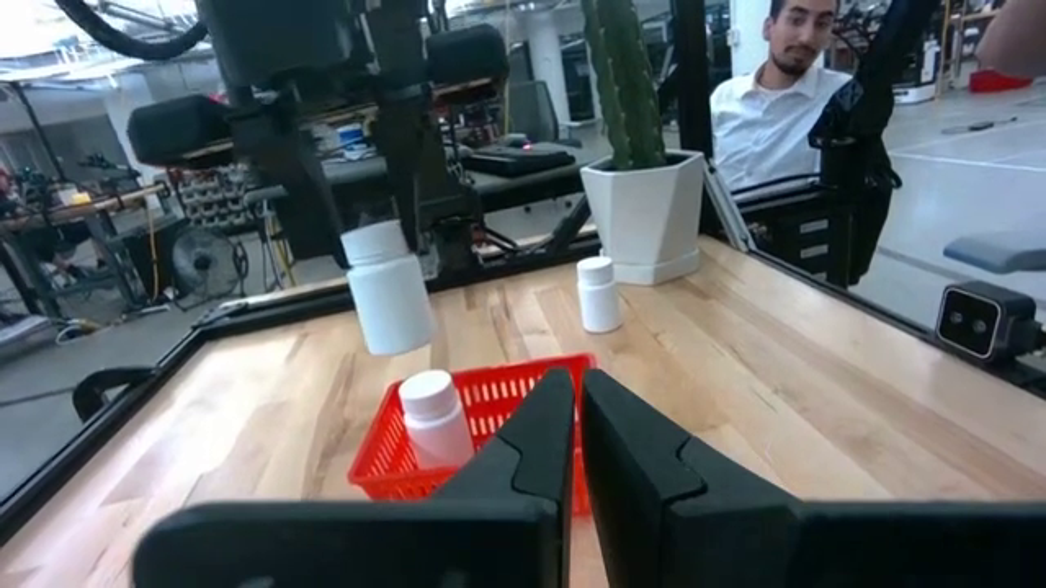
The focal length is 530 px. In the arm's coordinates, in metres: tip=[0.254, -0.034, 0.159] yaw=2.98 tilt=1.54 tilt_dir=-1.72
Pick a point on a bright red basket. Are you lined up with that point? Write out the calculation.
Bright red basket: pixel (389, 459)
Where the gripper would land if lowered vertically: below the image
Gap right in the image ≈ -0.119 m
Gap up in the image ≈ 0.167 m
Image right, in the arm's axes = (cos(yaw), sin(yaw)) = (cos(2.98), sin(2.98)) = (-0.987, 0.161)
Image up, in the arm's axes = (-sin(yaw), cos(yaw)) = (-0.161, -0.987)
Move = gap right · image right + gap up · image up = -0.119 · (-0.987, 0.161) + 0.167 · (-0.161, -0.987) = (0.091, -0.184) m
New position = tip + move = (0.254, -0.034) + (0.091, -0.184) = (0.345, -0.218) m
Length of the move = √(0.091² + (-0.184)²) = 0.205 m
Lined up (within 0.02 m)? 0.205 ≥ 0.02, so no
